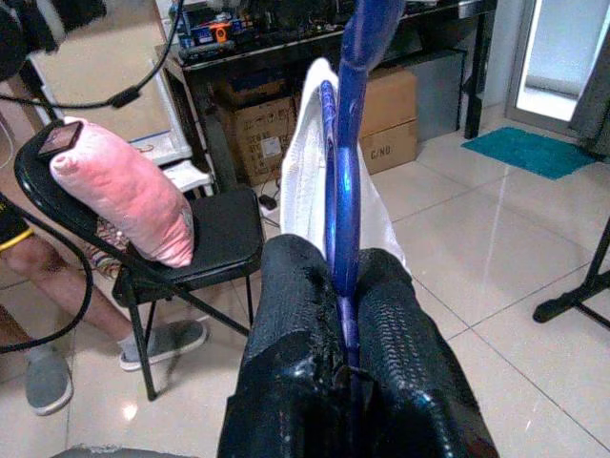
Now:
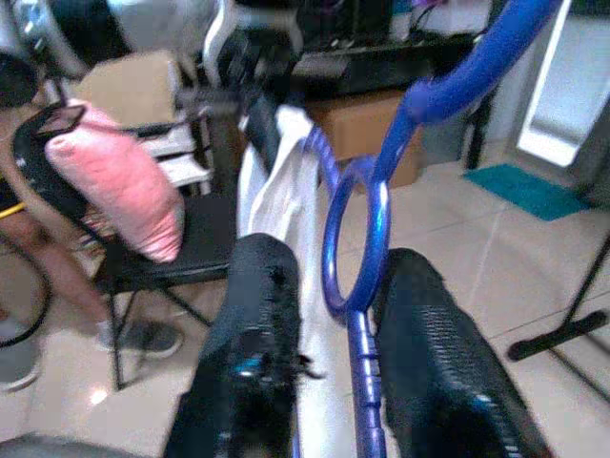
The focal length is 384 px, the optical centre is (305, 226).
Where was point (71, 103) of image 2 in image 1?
[66, 121]
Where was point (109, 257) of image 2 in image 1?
[124, 270]
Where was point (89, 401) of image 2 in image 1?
[123, 416]
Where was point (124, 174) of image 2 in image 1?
[129, 184]
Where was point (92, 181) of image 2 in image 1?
[100, 195]
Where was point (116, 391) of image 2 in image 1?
[149, 403]
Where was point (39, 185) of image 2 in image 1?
[46, 206]
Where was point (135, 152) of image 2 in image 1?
[138, 161]
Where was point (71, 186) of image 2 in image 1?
[79, 203]
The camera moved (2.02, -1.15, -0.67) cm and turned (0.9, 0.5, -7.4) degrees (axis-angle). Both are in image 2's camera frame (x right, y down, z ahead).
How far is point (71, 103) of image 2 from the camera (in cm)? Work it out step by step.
In image 1: (66, 121)
Lens distortion: small
Corrected for the turn = (66, 121) rotated by (-0.9, -0.5, 7.4) degrees = (78, 97)
Parallax in x = 78 - 71 = 7 px, too small to triangulate
Estimated depth ≈ 84.4 cm
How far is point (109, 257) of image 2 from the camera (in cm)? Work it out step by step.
In image 1: (124, 270)
Lens distortion: small
Corrected for the turn = (124, 270) rotated by (-0.9, -0.5, 7.4) degrees = (115, 252)
Parallax in x = 115 - 109 = 6 px, too small to triangulate
Estimated depth ≈ 85.2 cm
